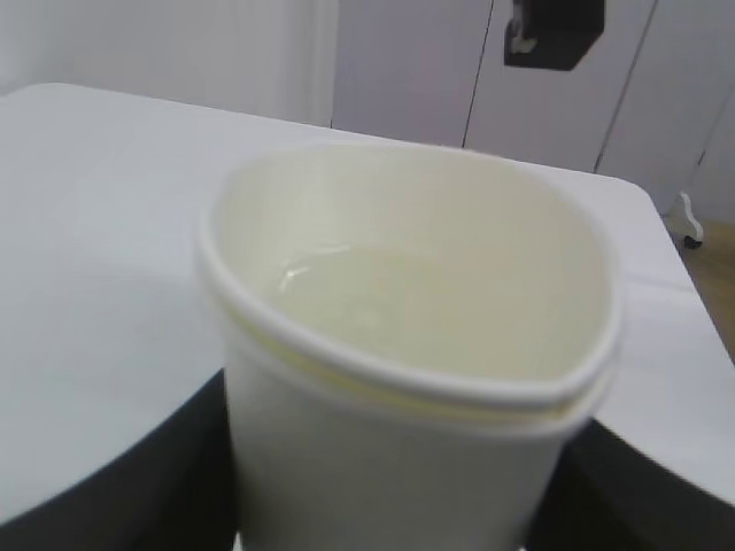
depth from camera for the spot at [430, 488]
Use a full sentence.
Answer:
From the viewpoint of this photo, the spot at [430, 488] is 77 mm away.
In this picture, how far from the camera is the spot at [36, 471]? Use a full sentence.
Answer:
Looking through the camera, the spot at [36, 471] is about 211 mm away.
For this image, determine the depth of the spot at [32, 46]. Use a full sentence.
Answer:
From the viewpoint of this photo, the spot at [32, 46] is 551 mm away.
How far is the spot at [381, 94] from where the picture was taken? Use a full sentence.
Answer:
From the look of it, the spot at [381, 94] is 1680 mm from the camera.
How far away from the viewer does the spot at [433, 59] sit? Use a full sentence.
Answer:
The range from the camera to the spot at [433, 59] is 1618 mm.
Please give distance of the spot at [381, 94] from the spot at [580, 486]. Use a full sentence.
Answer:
A string stretched from the spot at [381, 94] to the spot at [580, 486] would measure 1682 mm.
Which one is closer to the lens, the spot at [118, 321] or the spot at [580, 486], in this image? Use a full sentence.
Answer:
From the camera's viewpoint, the closer of the spot at [118, 321] and the spot at [580, 486] is the spot at [580, 486].
